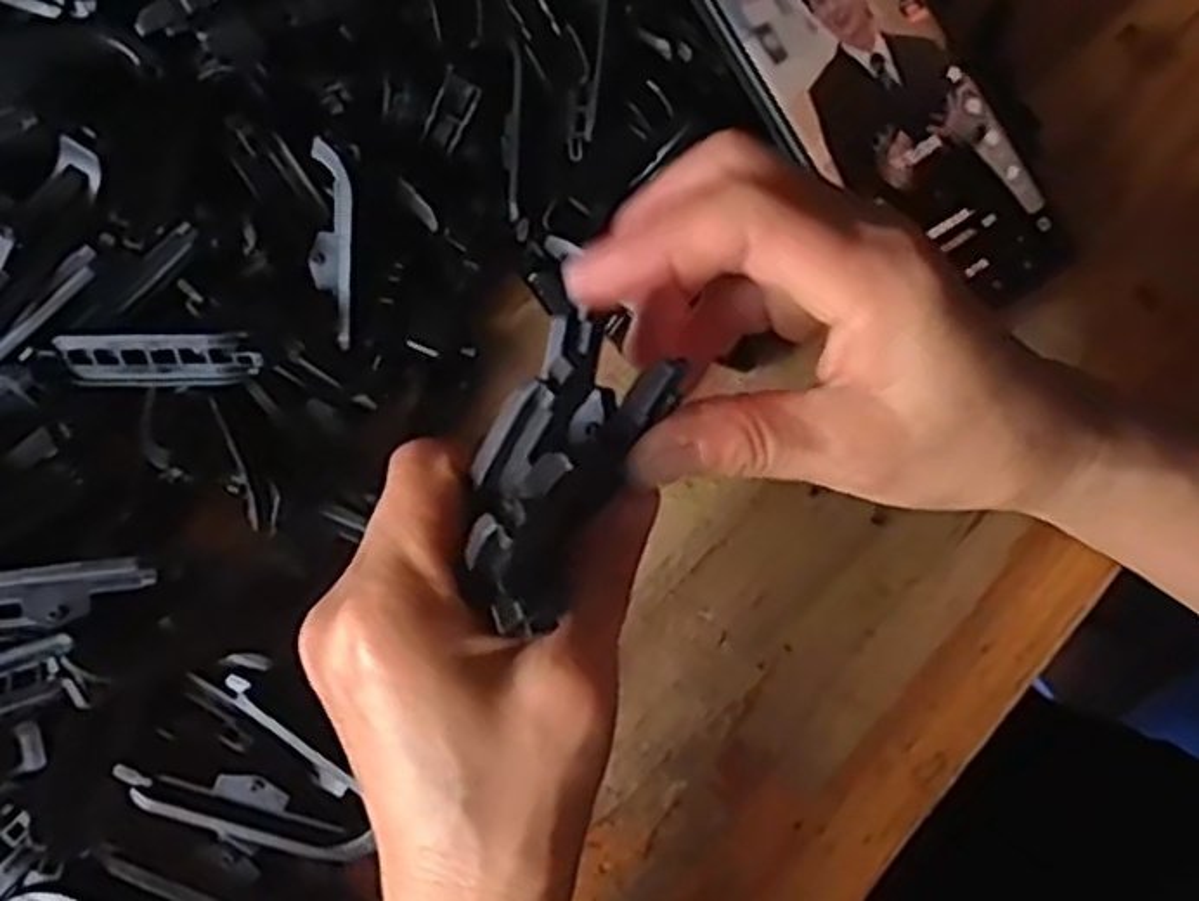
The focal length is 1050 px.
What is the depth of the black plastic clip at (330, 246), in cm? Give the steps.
Edges: (337, 150), (337, 342)
Physical size ≈ 6.5 cm
Apparent size = 342 - 150 = 192 px
Distance = focal length × physical size / apparent size = 1050 × 6.5 / 192 = 35.5 cm
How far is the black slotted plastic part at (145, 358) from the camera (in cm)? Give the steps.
Edges: (60, 358), (263, 358)
Physical size ≈ 6.4 cm
Apparent size = 263 - 60 = 203 px
Distance = focal length × physical size / apparent size = 1050 × 6.4 / 203 = 33.1 cm
